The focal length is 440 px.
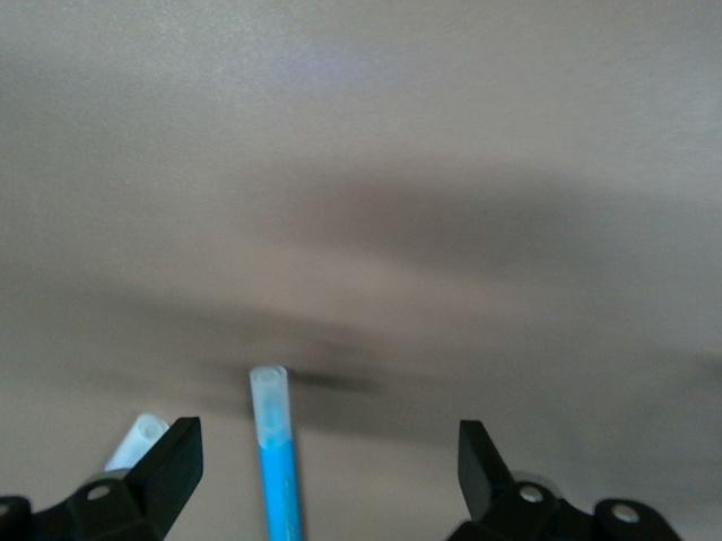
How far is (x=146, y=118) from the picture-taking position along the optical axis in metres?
0.16

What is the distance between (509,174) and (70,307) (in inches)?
7.24

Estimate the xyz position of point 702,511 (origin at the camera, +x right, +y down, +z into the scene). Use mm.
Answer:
(165, 116, 209)

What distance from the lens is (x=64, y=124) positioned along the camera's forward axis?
15.7 cm

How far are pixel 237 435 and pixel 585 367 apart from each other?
6.20 inches

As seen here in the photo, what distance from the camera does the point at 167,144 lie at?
0.521ft

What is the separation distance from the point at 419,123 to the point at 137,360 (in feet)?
0.50

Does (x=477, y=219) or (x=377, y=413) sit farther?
(x=377, y=413)

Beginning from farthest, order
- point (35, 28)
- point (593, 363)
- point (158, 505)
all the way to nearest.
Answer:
1. point (593, 363)
2. point (35, 28)
3. point (158, 505)

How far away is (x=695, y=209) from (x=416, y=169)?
10.6 cm

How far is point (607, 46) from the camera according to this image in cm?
14.4

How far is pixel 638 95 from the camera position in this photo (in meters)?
0.15

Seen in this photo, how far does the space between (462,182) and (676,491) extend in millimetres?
184

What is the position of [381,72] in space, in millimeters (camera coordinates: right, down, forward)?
(7, -67, 148)

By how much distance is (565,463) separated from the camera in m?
0.20

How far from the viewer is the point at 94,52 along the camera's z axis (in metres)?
0.15

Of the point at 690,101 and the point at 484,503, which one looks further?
the point at 690,101

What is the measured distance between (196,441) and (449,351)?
0.335 ft

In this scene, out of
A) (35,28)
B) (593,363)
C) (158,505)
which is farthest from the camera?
(593,363)

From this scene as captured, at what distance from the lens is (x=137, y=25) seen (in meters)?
0.15

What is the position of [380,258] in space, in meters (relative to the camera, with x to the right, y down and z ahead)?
(0.008, -0.005, 0.171)

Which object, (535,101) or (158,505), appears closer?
(158,505)

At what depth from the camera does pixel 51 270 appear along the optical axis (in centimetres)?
17.7
